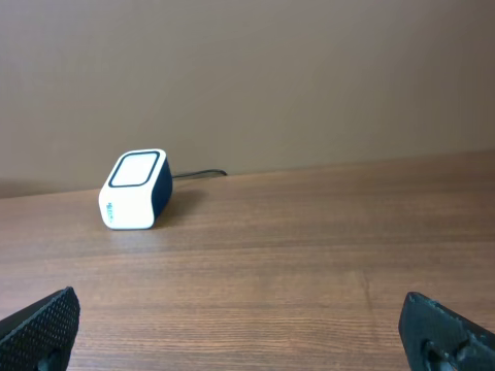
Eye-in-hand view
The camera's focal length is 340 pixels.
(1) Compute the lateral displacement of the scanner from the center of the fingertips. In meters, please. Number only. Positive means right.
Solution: -0.16
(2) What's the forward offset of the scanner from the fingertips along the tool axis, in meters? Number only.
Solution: 0.38
